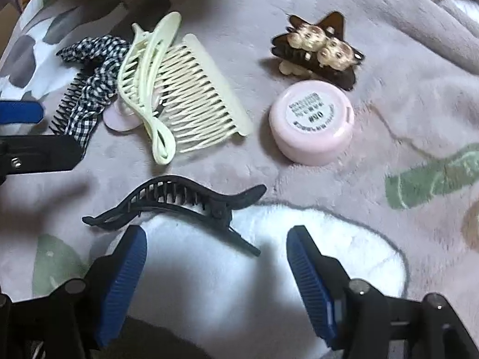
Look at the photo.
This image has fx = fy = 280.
Query: Is the comb at (201, 112) more than 30mm wide, edge to edge?
Result: Yep.
